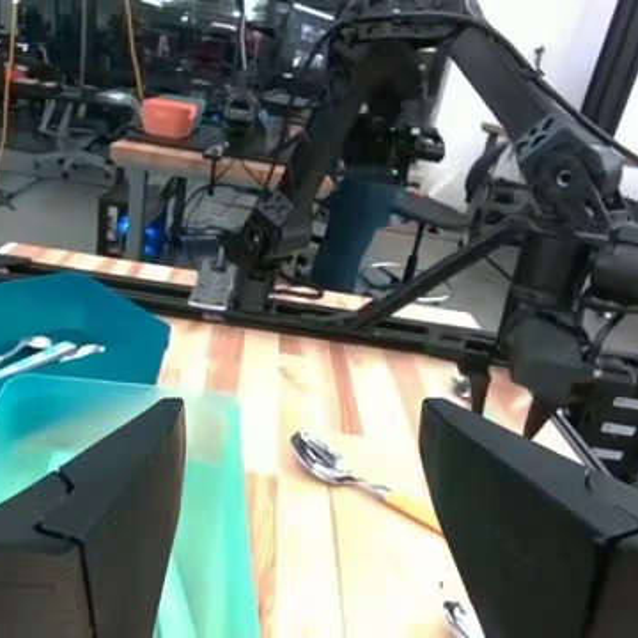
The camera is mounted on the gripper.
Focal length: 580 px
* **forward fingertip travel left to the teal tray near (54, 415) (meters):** 0.32
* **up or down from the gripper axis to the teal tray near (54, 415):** down
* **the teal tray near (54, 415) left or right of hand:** left
